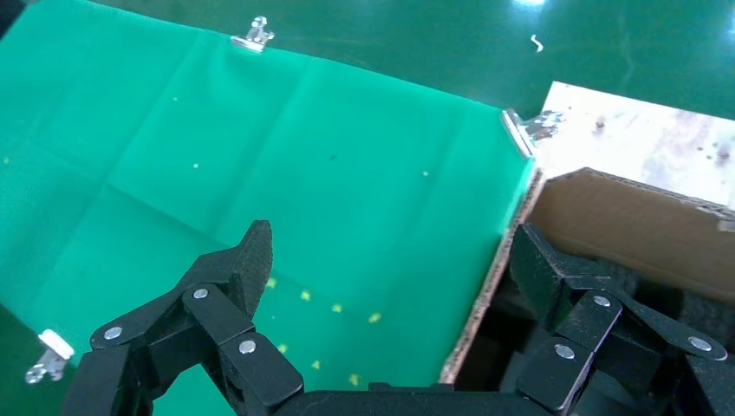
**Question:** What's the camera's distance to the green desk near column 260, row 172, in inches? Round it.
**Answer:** 23 in.

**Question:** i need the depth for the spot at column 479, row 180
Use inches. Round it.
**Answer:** It's about 19 in away.

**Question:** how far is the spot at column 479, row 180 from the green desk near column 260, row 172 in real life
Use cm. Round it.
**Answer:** ~32 cm

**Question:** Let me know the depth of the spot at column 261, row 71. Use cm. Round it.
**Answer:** About 63 cm.

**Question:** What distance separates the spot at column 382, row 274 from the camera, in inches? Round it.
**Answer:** Around 19 in.

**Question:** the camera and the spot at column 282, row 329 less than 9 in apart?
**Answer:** no

